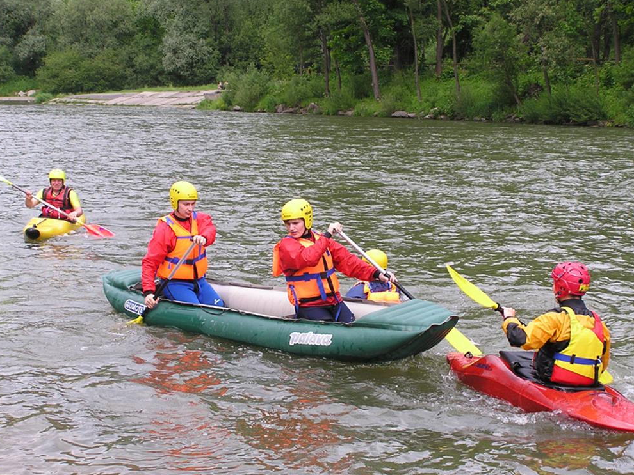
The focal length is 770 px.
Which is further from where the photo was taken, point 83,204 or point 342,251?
point 83,204

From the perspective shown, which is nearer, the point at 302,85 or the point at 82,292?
the point at 82,292

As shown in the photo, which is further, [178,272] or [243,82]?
[243,82]

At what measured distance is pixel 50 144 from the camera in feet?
81.2

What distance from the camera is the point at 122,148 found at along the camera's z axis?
23720 mm

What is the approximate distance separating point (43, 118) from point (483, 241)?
29.5 meters

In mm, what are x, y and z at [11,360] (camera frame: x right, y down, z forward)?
(-2789, 1124, 7083)

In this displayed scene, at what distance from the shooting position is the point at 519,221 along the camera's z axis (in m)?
12.7

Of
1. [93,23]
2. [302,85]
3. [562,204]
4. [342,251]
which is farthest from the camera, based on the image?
[93,23]

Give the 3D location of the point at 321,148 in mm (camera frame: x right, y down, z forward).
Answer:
(144, -2668, 23211)

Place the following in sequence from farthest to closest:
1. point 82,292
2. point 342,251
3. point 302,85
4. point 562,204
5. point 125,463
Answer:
1. point 302,85
2. point 562,204
3. point 82,292
4. point 342,251
5. point 125,463

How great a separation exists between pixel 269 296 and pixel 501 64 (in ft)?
83.2

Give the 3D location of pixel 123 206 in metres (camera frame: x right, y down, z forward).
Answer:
(-3.63, -0.59, 14.54)

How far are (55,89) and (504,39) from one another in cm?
3869

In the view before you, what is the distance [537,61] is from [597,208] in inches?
686

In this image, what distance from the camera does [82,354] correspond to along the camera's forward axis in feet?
23.9

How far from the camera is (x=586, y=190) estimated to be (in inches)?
601

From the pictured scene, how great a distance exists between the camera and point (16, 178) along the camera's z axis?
57.6 feet

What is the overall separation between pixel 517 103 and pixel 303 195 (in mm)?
18447

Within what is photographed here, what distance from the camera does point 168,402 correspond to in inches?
243

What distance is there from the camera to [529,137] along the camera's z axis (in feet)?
81.6

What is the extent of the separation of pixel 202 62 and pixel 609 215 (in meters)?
48.2

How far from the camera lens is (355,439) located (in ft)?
18.2
